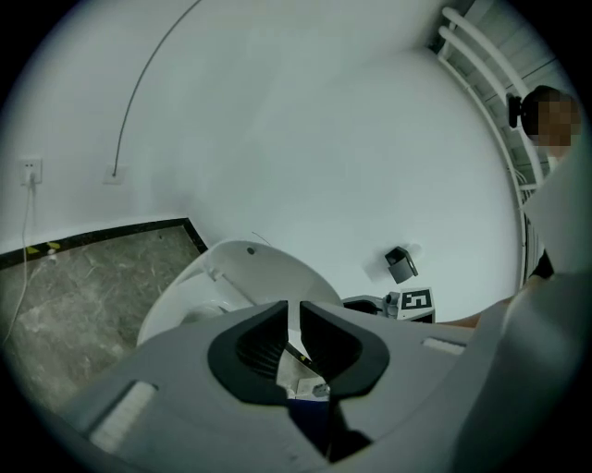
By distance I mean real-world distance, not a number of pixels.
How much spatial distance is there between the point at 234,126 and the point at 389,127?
0.890 meters

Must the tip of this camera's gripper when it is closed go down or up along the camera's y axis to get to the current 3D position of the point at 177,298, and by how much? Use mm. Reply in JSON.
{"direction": "down", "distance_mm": 127}

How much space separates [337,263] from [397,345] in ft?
2.639

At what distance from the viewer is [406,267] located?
2.157 feet

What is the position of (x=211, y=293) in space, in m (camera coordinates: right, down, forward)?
(-0.282, 0.194, 0.395)

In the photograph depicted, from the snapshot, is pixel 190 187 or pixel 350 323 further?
pixel 190 187

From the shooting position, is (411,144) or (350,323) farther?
(411,144)

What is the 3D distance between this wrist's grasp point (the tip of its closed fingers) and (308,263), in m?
0.742

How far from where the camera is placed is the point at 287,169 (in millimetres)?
771

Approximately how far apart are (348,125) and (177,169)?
0.976m

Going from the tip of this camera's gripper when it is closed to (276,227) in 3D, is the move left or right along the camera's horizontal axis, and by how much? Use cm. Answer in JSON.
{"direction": "left", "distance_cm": 13.8}

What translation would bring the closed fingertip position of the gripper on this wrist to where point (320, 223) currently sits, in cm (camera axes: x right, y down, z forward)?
(12.4, -11.9, 68.0)

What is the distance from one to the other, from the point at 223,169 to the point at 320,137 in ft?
2.146

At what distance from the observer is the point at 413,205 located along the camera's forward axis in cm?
68.7

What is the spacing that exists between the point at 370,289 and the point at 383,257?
0.227 m

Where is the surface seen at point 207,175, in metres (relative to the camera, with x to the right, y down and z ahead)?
(-0.585, -0.382, 0.779)

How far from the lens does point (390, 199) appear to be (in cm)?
70.6

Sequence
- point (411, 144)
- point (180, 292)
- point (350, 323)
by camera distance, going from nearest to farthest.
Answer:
1. point (350, 323)
2. point (180, 292)
3. point (411, 144)

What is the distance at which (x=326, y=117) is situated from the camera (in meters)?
0.682

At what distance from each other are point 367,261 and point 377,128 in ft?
2.652

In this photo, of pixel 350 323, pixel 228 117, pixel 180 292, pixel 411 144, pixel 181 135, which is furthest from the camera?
pixel 411 144

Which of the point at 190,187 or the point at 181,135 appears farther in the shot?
the point at 190,187

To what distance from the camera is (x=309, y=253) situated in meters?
0.827

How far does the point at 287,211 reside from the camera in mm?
810

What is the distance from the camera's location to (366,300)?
27.1 cm

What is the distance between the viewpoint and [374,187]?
0.711 meters

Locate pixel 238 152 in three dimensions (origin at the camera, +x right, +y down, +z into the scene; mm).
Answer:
(-386, -532, 793)
